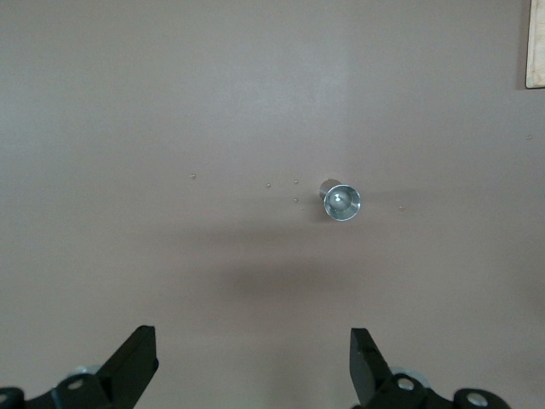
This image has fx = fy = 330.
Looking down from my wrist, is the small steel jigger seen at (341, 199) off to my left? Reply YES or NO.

NO

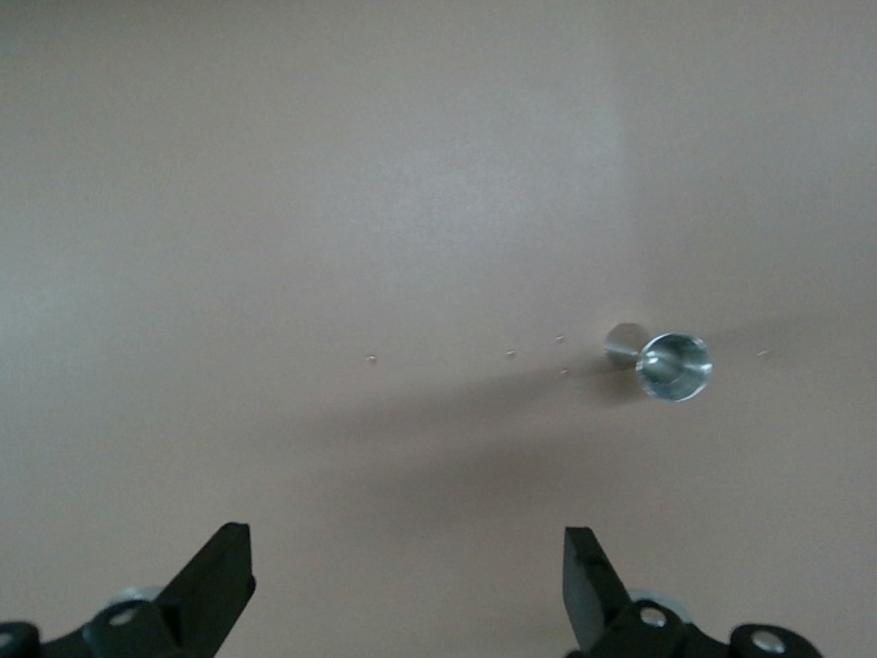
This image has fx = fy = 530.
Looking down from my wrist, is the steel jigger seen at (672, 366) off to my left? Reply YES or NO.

NO

